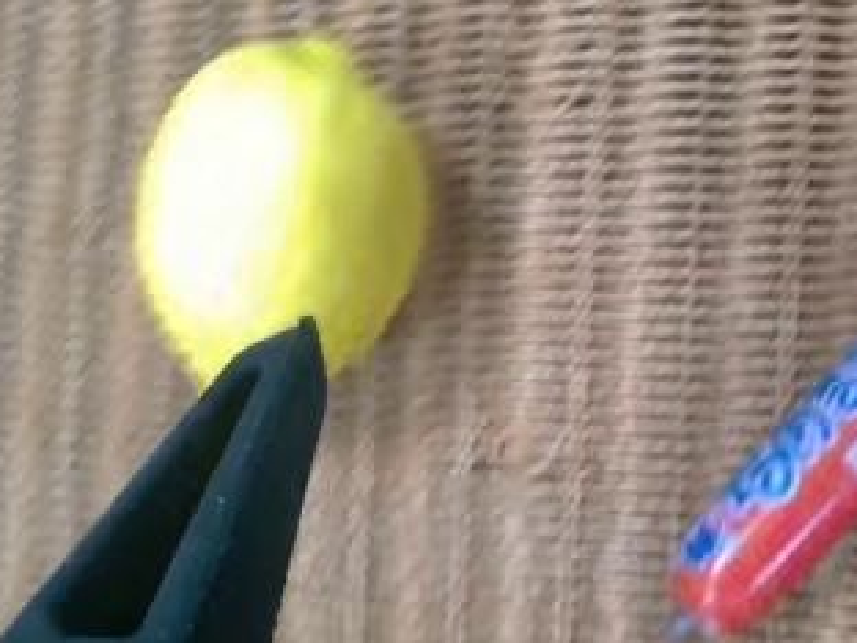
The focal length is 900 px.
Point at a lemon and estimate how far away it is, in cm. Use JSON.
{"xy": [281, 201], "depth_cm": 19.6}
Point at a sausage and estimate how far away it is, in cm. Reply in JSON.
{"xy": [828, 452], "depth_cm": 20.6}
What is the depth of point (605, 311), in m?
0.249
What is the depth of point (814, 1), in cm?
24.6
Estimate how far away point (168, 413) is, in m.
0.254
